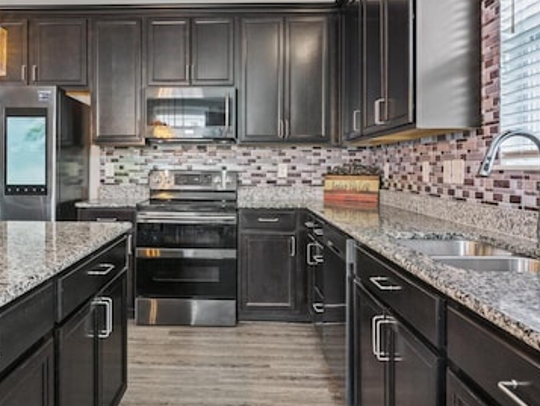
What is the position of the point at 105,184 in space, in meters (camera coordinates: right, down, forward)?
(-1.40, -0.16, 4.15)

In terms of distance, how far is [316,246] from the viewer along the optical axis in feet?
10.6

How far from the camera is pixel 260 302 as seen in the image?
370 centimetres

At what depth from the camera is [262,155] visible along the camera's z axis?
4.19 m

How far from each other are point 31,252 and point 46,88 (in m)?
2.11

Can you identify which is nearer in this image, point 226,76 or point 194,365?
point 194,365

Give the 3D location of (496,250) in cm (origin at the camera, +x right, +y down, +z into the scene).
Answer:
(80, 17, 185)

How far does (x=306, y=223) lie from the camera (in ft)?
11.7

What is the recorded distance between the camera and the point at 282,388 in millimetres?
2624

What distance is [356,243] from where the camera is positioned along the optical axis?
2224mm

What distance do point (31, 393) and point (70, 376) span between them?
0.29 meters

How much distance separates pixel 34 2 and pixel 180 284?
2.67 meters

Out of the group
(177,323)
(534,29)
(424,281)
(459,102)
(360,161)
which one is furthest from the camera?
(360,161)

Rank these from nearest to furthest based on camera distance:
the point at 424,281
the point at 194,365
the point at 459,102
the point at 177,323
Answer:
the point at 424,281, the point at 459,102, the point at 194,365, the point at 177,323

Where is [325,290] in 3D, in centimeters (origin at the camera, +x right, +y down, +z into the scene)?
(31, 49, 286)

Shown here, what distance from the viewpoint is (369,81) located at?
10.1ft

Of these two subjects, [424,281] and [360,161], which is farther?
[360,161]

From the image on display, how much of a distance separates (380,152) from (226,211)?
1301 mm

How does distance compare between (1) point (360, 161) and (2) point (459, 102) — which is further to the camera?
(1) point (360, 161)

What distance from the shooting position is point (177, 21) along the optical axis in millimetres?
3827

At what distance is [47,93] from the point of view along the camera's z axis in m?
3.24

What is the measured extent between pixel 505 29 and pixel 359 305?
1326 mm

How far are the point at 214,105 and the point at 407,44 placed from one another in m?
1.77
